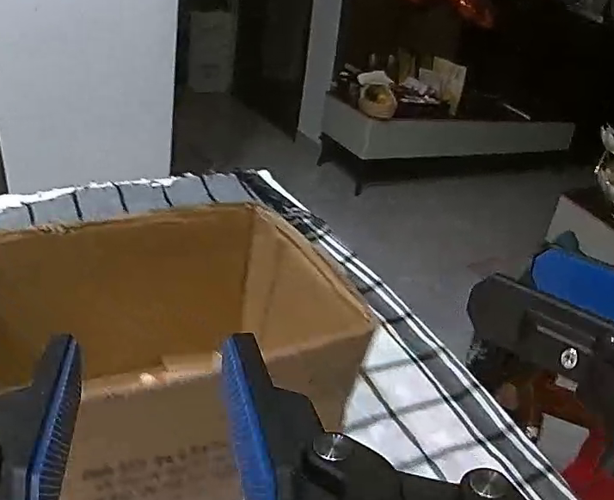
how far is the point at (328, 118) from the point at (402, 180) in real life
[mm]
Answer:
roughly 522 millimeters
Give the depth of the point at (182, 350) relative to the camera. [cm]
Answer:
Close to 41.6 centimeters.
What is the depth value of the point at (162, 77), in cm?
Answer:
Estimated at 139.2 centimeters.
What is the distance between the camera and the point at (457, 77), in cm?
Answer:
Somewhere near 257.6 centimeters.
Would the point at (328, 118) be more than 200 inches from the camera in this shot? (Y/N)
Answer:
N
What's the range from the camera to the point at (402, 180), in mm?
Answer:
Around 2784 millimeters.
